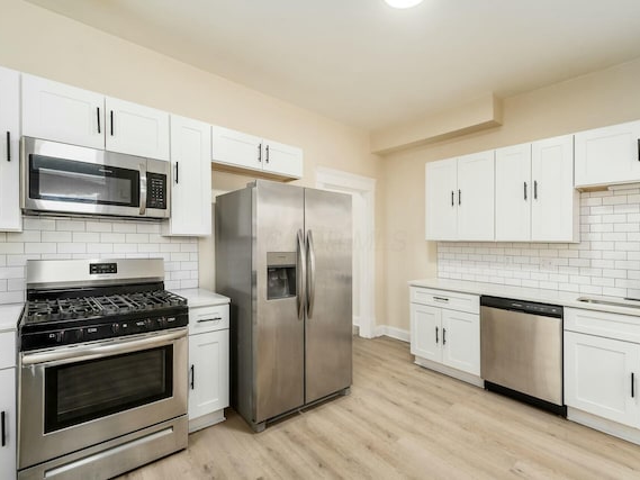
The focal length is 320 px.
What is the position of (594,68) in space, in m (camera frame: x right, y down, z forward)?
(2.45, -1.53, 2.74)

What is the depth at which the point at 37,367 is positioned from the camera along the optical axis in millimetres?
1711

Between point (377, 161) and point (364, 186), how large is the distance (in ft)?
1.68

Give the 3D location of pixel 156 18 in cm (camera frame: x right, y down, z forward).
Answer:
(-115, -157, 233)

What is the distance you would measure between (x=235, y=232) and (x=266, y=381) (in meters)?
1.18

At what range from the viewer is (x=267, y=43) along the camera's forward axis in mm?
2578

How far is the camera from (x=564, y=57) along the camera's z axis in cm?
260

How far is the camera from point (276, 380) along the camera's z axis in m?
2.46

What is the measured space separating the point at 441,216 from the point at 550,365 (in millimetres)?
1777

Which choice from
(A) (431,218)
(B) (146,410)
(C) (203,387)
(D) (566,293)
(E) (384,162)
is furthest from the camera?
(E) (384,162)

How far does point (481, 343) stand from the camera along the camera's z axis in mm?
2948

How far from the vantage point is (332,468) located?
200cm

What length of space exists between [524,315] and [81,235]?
3547 mm

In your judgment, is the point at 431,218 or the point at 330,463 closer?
the point at 330,463

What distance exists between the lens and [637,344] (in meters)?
2.11

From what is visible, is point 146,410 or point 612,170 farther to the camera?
point 612,170

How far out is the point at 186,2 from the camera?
2.17 metres

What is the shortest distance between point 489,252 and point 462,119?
1.52m

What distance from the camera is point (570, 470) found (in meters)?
1.91

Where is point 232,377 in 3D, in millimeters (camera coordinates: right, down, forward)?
(-719, 1135, 2695)

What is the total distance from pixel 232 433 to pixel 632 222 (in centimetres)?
363

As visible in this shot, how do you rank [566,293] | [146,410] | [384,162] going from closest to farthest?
[146,410] → [566,293] → [384,162]

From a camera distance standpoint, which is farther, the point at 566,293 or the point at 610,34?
the point at 566,293
